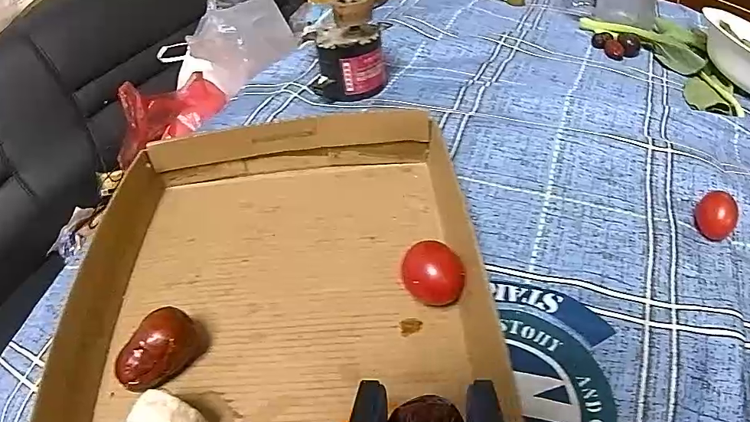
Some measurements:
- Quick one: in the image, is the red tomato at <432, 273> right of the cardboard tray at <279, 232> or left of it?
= right
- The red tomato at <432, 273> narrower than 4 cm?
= Yes.
